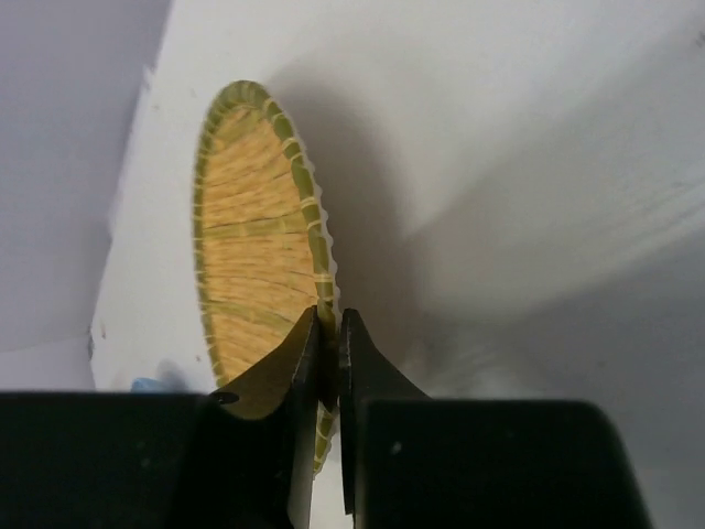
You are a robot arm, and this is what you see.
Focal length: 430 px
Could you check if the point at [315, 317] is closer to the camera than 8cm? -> no
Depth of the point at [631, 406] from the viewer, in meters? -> 0.102m from the camera.
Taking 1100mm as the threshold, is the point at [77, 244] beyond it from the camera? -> no
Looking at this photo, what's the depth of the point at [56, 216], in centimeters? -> Its depth is about 54.7cm.
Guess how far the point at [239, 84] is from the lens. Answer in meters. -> 0.180m from the camera.
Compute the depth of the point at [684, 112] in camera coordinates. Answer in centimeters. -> Around 8.7cm.
